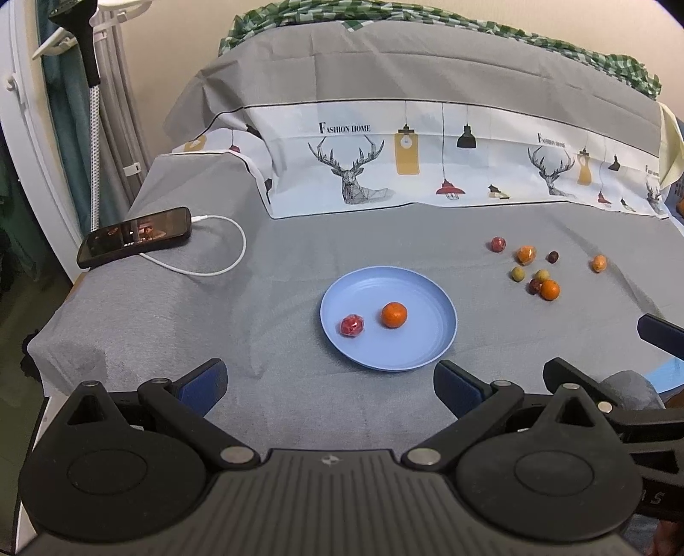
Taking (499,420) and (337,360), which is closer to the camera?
(499,420)

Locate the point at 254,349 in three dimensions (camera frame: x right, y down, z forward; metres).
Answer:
(-0.106, 0.087, 0.413)

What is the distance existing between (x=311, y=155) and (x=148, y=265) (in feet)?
1.67

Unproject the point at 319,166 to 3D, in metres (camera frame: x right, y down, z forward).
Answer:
(-0.032, -0.287, 0.730)

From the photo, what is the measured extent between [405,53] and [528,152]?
1.422 feet

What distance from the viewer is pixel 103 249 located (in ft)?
1.06

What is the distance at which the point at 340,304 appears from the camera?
0.48 metres

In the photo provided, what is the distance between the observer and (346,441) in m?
0.34

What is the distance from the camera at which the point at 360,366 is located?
408 mm

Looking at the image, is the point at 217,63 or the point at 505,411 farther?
the point at 217,63

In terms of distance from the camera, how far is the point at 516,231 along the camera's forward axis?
623 millimetres

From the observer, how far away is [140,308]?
287 mm

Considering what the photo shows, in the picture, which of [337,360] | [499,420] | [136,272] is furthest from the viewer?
[337,360]

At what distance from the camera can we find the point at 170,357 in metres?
0.28

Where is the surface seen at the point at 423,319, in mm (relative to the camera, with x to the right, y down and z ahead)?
(133, 51, 457)

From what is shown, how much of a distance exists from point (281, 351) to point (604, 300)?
61.2 centimetres

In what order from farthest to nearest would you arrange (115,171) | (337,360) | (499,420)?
(115,171) → (337,360) → (499,420)

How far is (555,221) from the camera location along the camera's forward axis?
646 millimetres

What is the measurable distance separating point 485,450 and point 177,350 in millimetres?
299

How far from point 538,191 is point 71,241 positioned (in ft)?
4.83

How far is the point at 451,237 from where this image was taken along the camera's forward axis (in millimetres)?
613

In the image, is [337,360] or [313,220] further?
[313,220]

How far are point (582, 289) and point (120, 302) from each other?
2.445 feet
